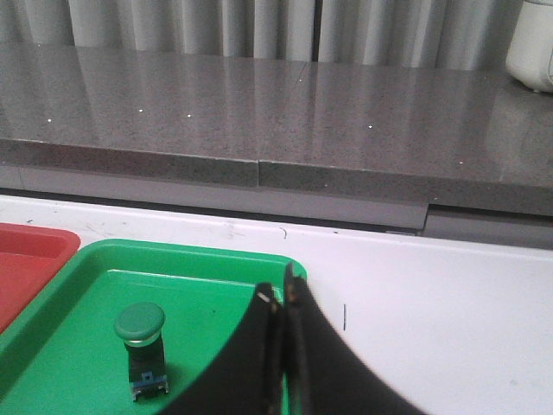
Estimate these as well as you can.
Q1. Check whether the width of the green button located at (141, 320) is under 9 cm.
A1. yes

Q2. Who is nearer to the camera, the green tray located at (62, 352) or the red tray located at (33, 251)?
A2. the green tray

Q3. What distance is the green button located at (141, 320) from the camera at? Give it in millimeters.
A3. ~330 mm

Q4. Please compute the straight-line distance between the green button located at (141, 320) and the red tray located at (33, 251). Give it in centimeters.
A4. ~26.2 cm

